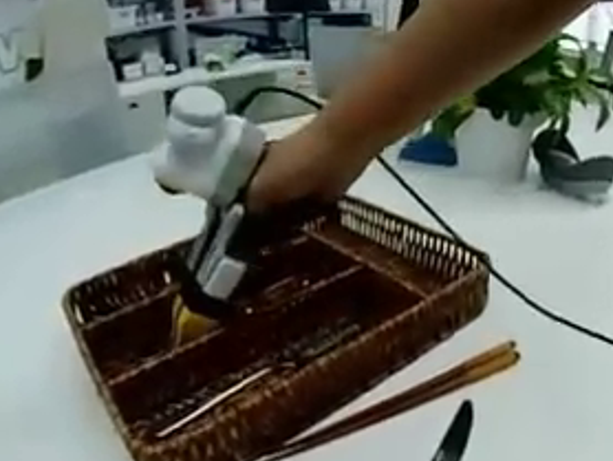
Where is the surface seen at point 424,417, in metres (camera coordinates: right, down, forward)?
(0.084, 0.133, 0.308)

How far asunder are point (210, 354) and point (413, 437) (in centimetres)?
16.5

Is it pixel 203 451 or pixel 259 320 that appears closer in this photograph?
pixel 203 451

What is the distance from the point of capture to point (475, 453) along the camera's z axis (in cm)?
27.4

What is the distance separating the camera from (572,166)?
0.677m

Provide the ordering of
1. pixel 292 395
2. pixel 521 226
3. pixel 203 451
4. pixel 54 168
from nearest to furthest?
pixel 203 451
pixel 292 395
pixel 521 226
pixel 54 168

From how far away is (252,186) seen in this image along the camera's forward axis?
0.355m

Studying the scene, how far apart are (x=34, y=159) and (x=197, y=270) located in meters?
0.864

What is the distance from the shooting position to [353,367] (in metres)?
0.330

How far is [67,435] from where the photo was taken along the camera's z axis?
0.301 m

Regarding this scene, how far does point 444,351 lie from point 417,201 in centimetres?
34.3

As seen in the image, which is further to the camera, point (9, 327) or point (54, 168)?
point (54, 168)

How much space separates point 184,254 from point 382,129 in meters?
0.265

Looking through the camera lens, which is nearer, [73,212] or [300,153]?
[300,153]

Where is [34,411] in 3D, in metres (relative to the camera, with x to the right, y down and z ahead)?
(-0.232, 0.142, 0.322)

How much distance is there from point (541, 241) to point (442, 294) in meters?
0.268

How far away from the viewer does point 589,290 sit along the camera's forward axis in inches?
17.56

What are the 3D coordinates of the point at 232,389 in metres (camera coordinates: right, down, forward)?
(-0.058, 0.120, 0.341)

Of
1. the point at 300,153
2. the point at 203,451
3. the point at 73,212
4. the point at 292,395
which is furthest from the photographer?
the point at 73,212

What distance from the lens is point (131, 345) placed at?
1.276 ft

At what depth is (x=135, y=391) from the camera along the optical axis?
1.011 feet

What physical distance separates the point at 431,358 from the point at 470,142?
482 mm

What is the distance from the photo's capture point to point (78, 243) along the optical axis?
0.617 metres
